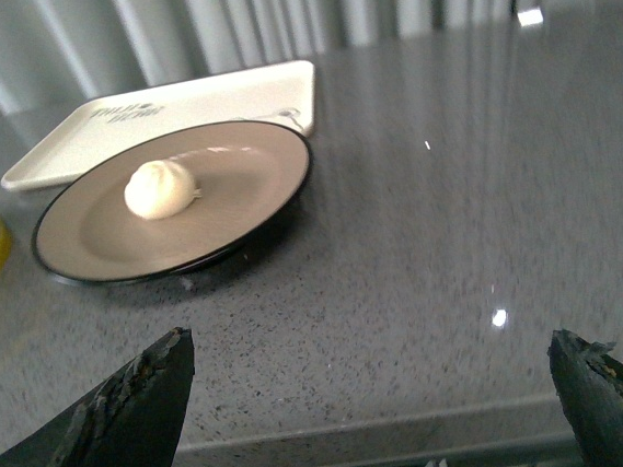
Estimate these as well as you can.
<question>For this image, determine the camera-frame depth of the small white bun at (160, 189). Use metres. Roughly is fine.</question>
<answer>Approximately 0.35 metres.</answer>
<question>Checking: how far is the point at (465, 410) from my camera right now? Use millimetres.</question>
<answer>Approximately 211 millimetres.</answer>
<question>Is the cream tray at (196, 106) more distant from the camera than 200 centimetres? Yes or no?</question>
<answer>No.</answer>
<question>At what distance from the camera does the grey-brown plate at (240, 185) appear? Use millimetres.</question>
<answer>Approximately 386 millimetres.</answer>
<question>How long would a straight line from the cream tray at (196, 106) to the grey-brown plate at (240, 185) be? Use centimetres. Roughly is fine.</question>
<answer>Approximately 30 centimetres.</answer>
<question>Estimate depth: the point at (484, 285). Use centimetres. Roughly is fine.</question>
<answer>Approximately 27 centimetres.</answer>
